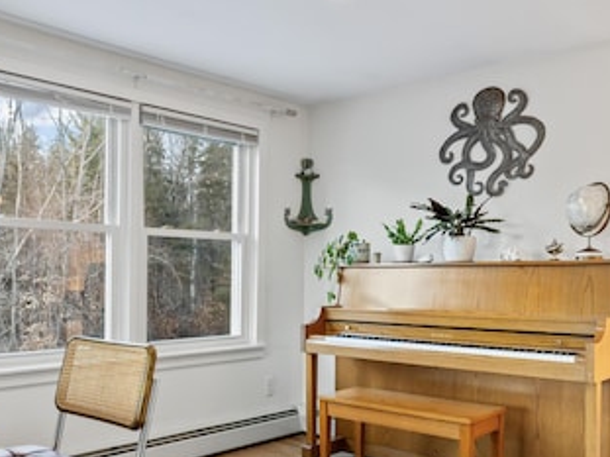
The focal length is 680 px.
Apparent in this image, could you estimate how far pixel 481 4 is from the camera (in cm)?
295

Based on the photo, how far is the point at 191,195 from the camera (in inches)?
153

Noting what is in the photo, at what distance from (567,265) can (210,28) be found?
1921 mm

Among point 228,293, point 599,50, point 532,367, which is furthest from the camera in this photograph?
point 228,293

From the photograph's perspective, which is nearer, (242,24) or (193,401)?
(242,24)

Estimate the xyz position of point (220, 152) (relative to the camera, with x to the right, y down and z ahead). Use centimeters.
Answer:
(-52, -45, 409)

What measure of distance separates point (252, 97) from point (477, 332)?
1918 millimetres

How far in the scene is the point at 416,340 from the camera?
3414 mm

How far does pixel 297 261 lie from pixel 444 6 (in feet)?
6.48

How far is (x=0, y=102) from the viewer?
9.85 ft

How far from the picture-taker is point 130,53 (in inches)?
135

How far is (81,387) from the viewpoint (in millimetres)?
2282

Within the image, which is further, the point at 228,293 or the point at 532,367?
the point at 228,293

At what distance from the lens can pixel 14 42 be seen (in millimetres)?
2945

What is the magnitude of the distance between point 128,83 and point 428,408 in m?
2.14

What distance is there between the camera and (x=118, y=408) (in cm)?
212

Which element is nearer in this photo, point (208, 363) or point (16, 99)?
point (16, 99)

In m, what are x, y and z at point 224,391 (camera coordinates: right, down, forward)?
(-0.48, 0.96, 3.90)

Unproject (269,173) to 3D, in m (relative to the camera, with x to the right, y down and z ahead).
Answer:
(-0.23, -0.34, 4.26)

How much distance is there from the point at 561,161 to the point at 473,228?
1.71 ft

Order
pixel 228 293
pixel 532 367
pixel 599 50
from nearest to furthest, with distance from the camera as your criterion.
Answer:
pixel 532 367, pixel 599 50, pixel 228 293

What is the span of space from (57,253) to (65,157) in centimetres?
48

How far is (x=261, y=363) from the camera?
4177 mm
